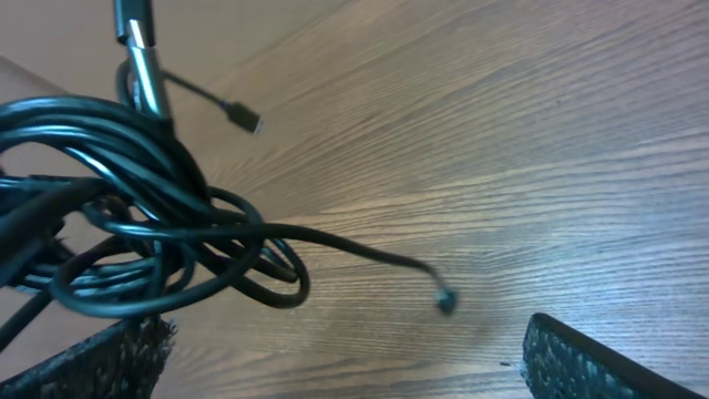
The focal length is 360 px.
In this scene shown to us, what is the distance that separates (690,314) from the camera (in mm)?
223

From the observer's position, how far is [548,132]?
0.32 meters

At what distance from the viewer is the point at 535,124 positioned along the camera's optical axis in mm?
326

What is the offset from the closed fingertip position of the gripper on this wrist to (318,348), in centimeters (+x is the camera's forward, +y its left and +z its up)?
(27.6, 3.4, -12.1)

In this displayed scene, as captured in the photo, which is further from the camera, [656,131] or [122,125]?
[656,131]

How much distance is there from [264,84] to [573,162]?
51.4 centimetres

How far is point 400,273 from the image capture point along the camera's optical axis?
0.35 meters

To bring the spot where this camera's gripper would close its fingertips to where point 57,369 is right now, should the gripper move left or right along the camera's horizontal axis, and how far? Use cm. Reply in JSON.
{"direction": "left", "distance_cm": 5.1}

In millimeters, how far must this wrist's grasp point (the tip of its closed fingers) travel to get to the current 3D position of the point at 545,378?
48

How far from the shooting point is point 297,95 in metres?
0.57

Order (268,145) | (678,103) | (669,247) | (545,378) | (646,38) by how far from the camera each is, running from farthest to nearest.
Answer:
1. (268,145)
2. (646,38)
3. (678,103)
4. (669,247)
5. (545,378)

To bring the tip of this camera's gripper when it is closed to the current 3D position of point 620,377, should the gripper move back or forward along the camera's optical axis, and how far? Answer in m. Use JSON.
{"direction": "back", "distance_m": 0.033}

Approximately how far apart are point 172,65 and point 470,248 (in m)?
0.73

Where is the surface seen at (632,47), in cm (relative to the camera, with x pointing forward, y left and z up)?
(30.4, -24.0, 12.8)

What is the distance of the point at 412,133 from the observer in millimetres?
405

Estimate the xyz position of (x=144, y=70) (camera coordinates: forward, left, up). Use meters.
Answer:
(0.104, 0.060, 0.037)

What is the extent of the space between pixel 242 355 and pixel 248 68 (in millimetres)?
527

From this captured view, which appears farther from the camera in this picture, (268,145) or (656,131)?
(268,145)

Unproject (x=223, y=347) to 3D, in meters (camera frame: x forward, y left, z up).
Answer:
(0.452, 0.162, -0.189)

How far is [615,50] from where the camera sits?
31.0 centimetres

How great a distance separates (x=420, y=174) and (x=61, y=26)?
0.77 metres

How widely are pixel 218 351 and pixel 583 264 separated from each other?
0.41 metres

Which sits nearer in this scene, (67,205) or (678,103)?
(67,205)

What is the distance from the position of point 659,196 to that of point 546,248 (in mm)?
83

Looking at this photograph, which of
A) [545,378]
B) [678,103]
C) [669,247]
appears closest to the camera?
[545,378]

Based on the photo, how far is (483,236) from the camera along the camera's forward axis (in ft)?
1.04

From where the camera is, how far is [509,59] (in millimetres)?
369
